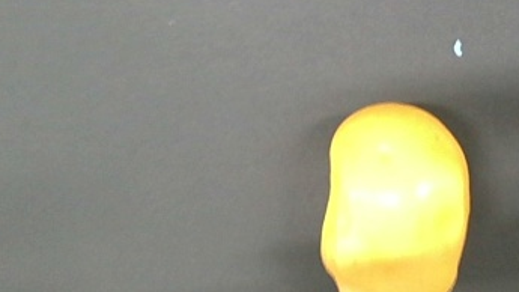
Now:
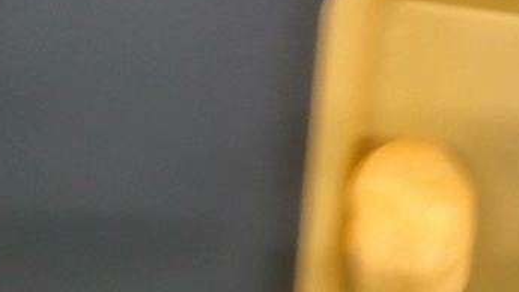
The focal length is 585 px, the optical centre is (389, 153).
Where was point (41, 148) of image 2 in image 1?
out of view
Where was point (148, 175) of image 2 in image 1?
out of view
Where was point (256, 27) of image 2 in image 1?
out of view
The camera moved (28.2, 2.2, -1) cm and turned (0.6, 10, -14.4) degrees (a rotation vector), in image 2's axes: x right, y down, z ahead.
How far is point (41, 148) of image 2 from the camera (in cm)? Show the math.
In image 1: out of view, so can't triangulate
Depth ≈ 30.0 cm
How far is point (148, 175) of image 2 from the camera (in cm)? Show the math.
In image 1: out of view, so can't triangulate
Depth ≈ 31.0 cm
